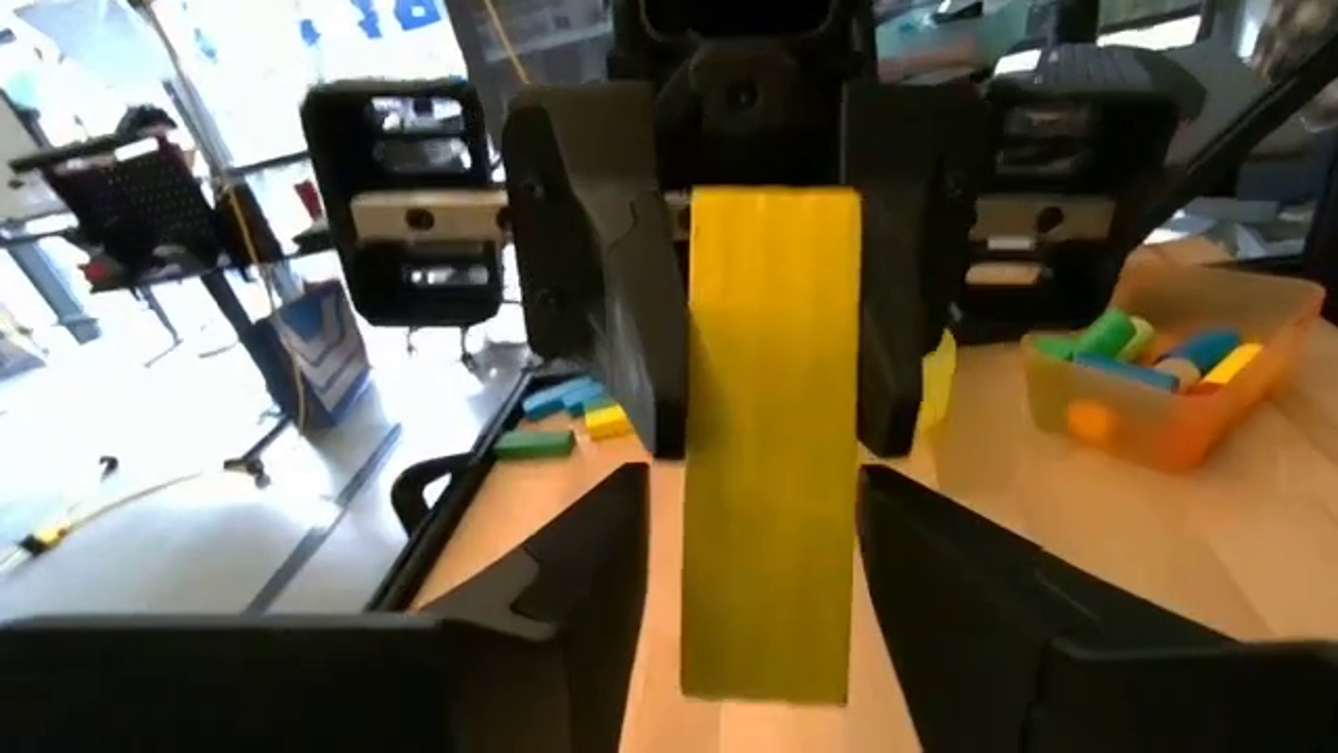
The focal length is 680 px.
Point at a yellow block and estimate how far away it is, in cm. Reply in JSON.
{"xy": [774, 279], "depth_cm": 9.2}
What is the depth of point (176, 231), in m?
2.02
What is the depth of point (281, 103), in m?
3.33
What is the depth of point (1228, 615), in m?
0.35
